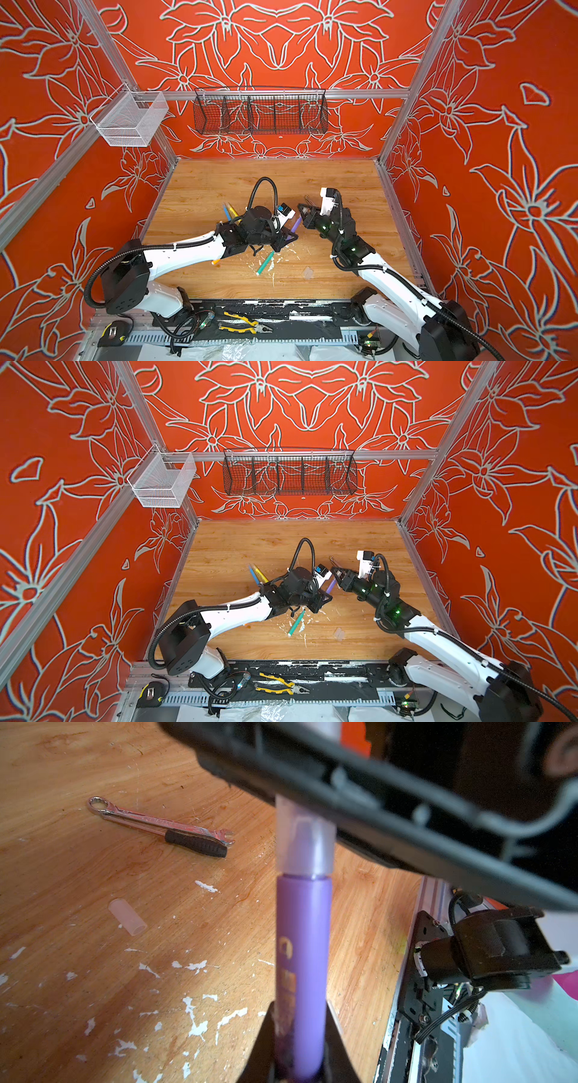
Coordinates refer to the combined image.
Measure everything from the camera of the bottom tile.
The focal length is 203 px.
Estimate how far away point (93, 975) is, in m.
0.183
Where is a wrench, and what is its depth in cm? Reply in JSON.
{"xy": [156, 822], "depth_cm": 26.3}
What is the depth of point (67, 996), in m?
0.171
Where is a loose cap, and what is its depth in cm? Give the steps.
Location: (128, 917)
Opposite edges: (113, 900), (141, 932)
Size in the image = sqrt((141 - 113)^2 + (932 - 900)^2) = 43 px
Physical size: about 4.1 cm
Depth = focal length * physical size / size in the image = 203 * 4.1 / 43 = 19.4 cm
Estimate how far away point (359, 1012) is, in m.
0.266
